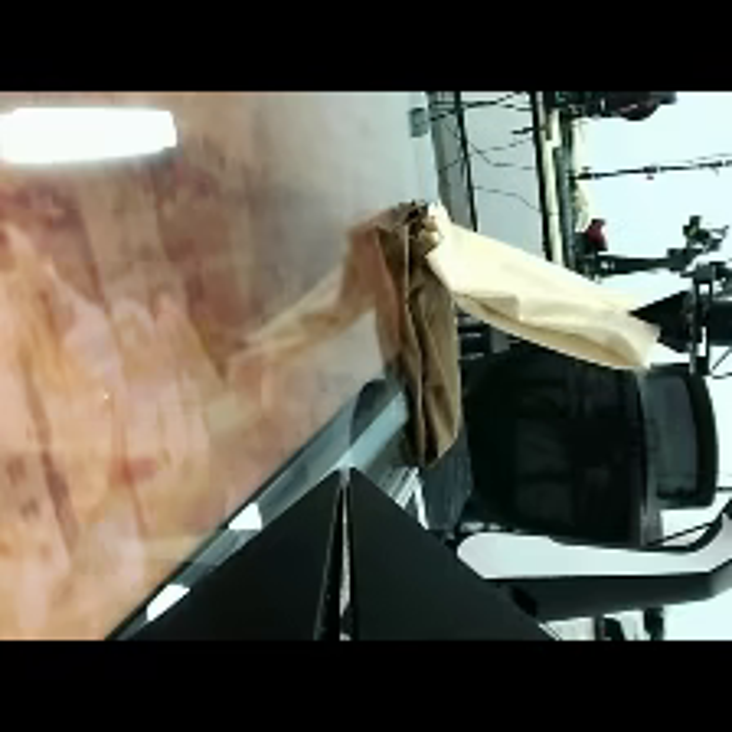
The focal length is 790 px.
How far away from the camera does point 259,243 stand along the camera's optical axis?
661mm

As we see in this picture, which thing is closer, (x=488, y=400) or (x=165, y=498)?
(x=165, y=498)

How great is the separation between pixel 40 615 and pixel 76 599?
2.8cm

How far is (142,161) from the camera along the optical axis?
0.510 m

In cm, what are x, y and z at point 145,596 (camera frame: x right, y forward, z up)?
(-12.7, 50.8, -14.2)

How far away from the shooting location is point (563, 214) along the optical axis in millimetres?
2658

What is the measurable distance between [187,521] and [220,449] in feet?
0.219

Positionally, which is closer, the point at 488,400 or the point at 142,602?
the point at 142,602

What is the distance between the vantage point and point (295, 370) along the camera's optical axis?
0.725 metres

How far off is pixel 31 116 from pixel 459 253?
2.292ft

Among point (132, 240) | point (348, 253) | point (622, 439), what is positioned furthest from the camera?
point (622, 439)

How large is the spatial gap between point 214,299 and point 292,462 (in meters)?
0.192

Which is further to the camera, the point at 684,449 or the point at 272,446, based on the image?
the point at 684,449

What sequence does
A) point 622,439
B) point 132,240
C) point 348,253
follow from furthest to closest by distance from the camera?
point 622,439
point 348,253
point 132,240

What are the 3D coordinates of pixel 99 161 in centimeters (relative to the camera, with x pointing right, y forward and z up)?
(-14.5, 47.2, 13.0)

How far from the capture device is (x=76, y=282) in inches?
17.77

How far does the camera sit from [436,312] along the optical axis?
1041 millimetres

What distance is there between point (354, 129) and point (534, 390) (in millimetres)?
1011

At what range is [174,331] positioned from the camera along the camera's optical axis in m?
0.543

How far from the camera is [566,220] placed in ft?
8.819

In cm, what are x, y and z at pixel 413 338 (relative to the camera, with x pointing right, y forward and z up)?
(9.0, 98.5, 5.0)

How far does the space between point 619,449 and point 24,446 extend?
1427 mm

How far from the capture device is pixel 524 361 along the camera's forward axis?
70.01 inches
